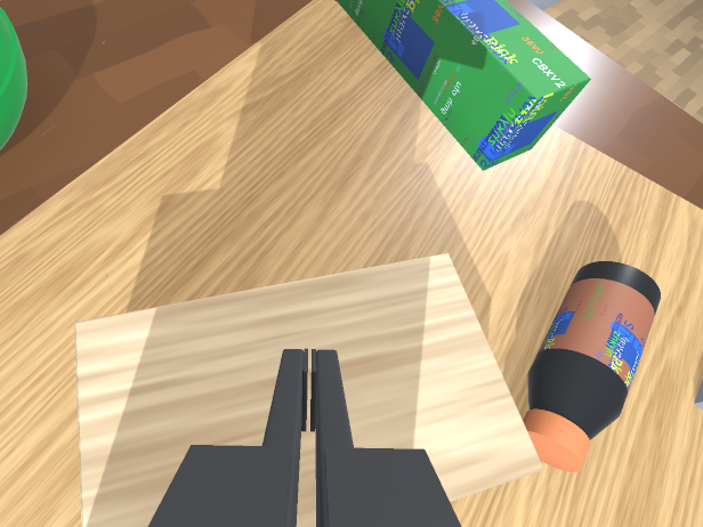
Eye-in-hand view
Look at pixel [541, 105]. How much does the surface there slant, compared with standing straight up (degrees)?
About 0 degrees.
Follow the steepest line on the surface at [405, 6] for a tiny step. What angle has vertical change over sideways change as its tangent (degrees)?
About 90 degrees.
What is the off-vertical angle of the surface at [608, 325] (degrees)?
About 73 degrees.
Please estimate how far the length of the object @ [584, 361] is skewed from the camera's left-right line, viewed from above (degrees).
About 55 degrees.
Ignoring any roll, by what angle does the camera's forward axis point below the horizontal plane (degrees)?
About 60 degrees.
